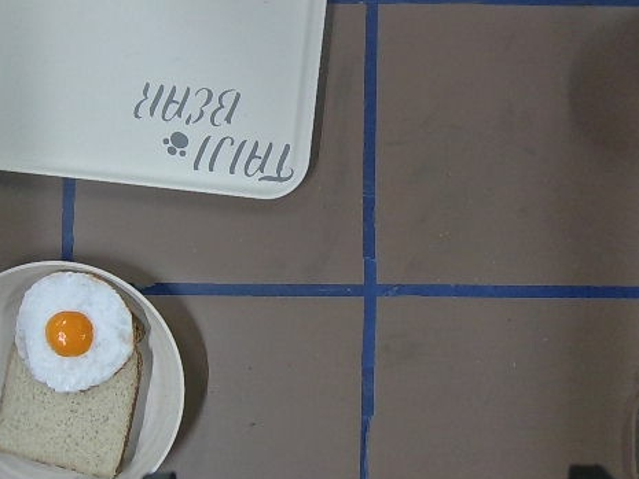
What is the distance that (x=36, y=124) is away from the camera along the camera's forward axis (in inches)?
20.42

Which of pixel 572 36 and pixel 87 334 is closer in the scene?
pixel 87 334

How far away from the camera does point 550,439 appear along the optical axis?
0.515m

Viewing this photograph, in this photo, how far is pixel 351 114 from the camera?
521 mm

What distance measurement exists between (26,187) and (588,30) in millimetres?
474

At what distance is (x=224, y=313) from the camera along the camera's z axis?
518 mm

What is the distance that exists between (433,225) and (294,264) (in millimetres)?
117

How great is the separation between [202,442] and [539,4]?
0.450m

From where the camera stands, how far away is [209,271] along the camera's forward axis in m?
0.519

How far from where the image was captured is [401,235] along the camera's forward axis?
0.519 metres

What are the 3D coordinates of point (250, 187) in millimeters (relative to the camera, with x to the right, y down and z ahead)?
(-55, -42, 517)

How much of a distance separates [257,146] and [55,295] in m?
0.195

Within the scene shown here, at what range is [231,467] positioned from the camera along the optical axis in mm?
515

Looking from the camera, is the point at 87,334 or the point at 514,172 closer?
the point at 87,334

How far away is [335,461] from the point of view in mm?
515

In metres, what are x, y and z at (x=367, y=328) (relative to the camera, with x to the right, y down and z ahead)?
(0.039, 0.073, 0.517)

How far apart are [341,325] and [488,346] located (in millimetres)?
121

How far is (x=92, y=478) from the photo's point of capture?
1.677ft

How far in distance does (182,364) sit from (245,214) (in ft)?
0.434

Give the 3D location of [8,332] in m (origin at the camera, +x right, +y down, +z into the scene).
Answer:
(-0.250, 0.075, 0.514)

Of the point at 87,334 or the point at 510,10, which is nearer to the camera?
the point at 87,334
